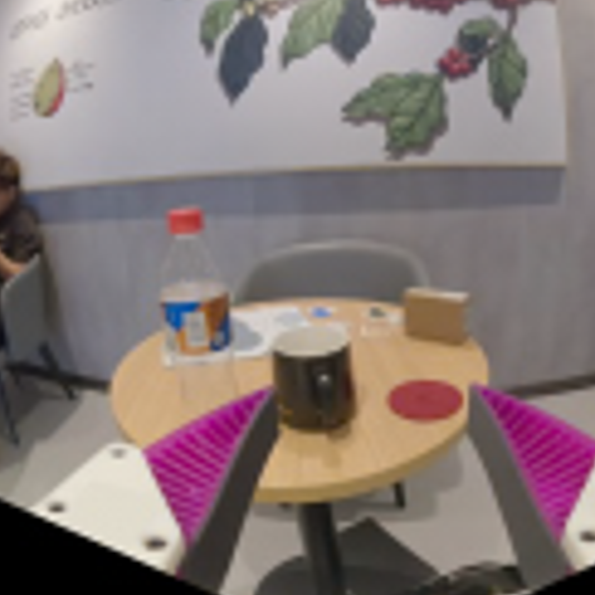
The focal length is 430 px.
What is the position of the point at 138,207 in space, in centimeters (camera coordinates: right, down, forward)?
(-67.1, -34.8, 166.7)

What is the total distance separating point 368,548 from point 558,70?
178.7 cm

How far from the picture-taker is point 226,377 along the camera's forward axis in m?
0.391

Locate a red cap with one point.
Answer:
[187,221]

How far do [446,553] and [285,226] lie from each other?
1261 mm

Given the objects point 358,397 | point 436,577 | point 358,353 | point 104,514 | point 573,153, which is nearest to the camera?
point 104,514

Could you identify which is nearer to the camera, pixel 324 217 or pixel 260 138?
pixel 260 138

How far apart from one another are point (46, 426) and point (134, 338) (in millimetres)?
688

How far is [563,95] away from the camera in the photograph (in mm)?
1251

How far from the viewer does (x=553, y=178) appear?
1387mm

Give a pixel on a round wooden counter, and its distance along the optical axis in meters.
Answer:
(173,397), 0.523 meters

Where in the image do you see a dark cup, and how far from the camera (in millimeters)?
(314, 373), 438 millimeters

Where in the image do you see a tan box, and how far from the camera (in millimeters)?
(441,314), 629 millimeters

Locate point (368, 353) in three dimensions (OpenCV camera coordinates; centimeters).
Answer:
(10.3, 8.5, 62.9)

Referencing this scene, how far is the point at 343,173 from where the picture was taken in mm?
1507

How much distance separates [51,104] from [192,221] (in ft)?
5.808

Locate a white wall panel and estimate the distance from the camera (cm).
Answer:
(290, 21), 132.5 cm

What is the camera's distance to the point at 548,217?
1.437 meters

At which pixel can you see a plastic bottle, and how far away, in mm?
(197, 314), 356 mm

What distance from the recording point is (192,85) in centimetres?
144.7

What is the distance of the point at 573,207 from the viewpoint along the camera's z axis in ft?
4.621

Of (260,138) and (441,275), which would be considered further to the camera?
(441,275)

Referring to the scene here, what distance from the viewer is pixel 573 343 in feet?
5.195
